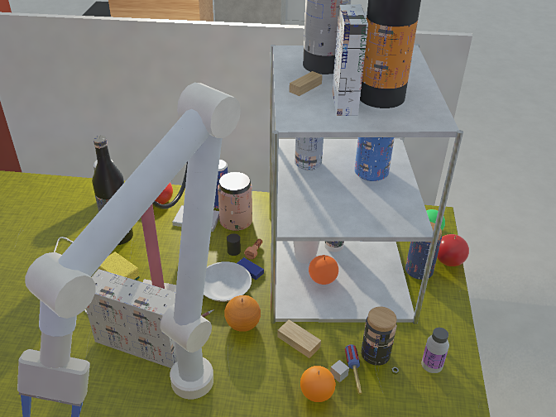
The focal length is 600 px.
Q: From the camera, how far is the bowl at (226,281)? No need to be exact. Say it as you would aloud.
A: five feet
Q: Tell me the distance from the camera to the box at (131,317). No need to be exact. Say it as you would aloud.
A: four feet
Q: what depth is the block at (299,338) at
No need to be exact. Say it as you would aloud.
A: four feet
